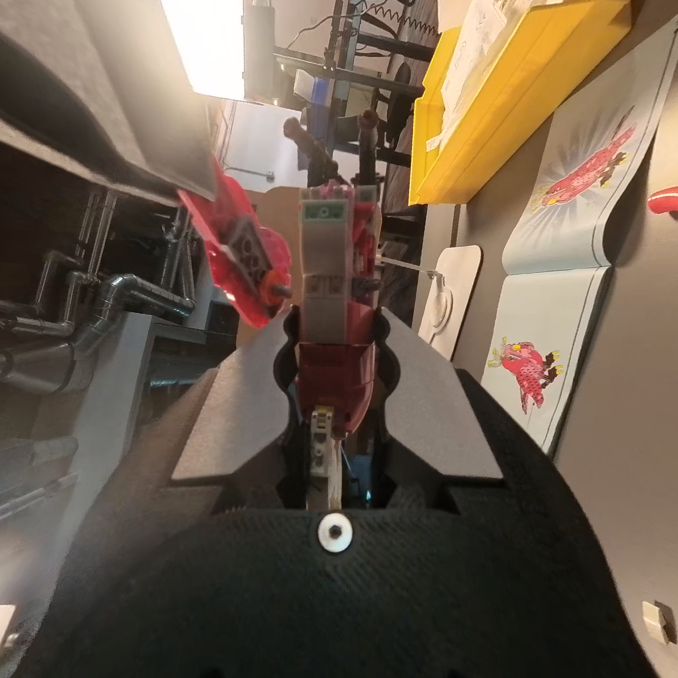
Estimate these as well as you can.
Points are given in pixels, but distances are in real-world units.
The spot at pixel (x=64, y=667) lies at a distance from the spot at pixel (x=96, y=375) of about 132.0 inches.
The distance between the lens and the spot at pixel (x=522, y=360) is 12.2 inches.
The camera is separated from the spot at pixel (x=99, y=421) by 100.4 inches.
